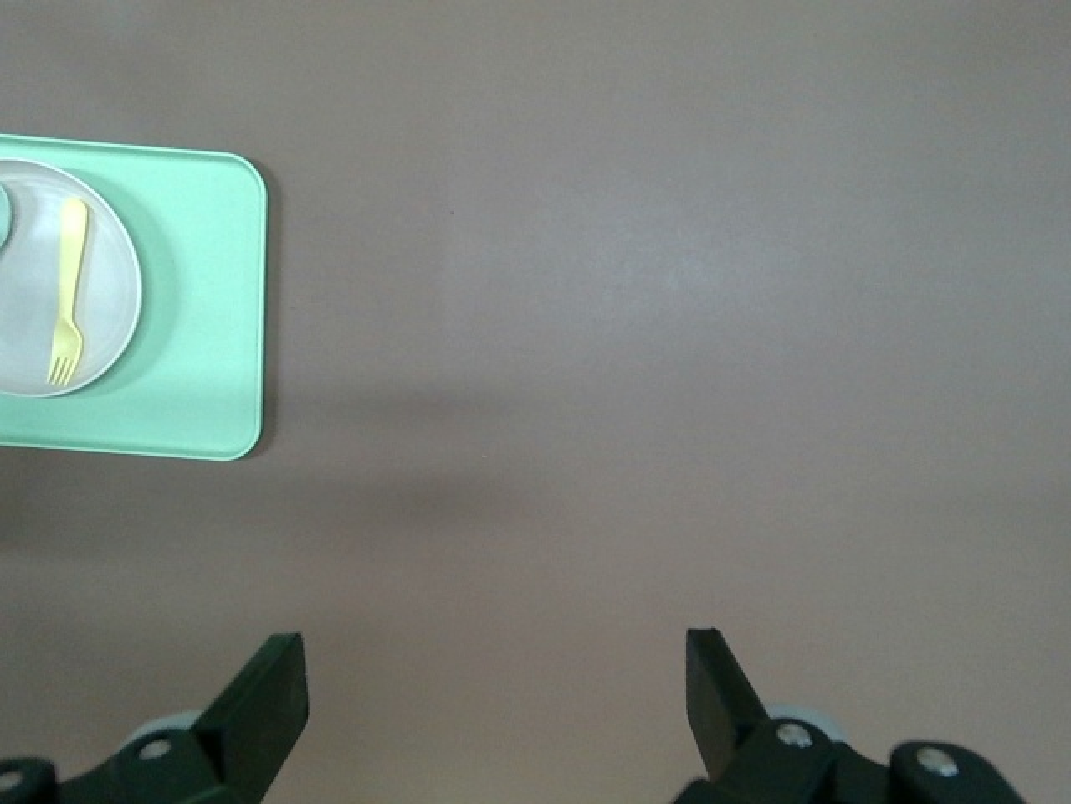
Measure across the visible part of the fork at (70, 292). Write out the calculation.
True size ~ 16.4 cm
Edges: (63, 386), (78, 197)
Size in pixels = sqrt((78 - 63)**2 + (386 - 197)**2) = 190 px
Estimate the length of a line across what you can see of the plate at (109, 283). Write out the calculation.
True size ~ 18.4 cm
Edges: (71, 175), (71, 391)
Size in pixels = 391 - 175 = 216 px
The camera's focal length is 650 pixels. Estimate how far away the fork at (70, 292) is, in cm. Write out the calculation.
Depth = focal length * true size / size in pixels = 650 * 16.4 / 190 = 56.1 cm
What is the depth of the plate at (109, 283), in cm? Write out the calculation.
Depth = focal length * true size / size in pixels = 650 * 18.4 / 216 = 55.4 cm
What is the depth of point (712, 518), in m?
0.597
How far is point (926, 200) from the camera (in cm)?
56.0
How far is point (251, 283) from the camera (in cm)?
56.3
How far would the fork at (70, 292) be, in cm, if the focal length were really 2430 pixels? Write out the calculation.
Depth = focal length * true size / size in pixels = 2430 * 16.4 / 190 = 209.7 cm
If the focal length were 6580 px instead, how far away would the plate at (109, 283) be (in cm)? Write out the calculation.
Depth = focal length * true size / size in pixels = 6580 * 18.4 / 216 = 560.5 cm
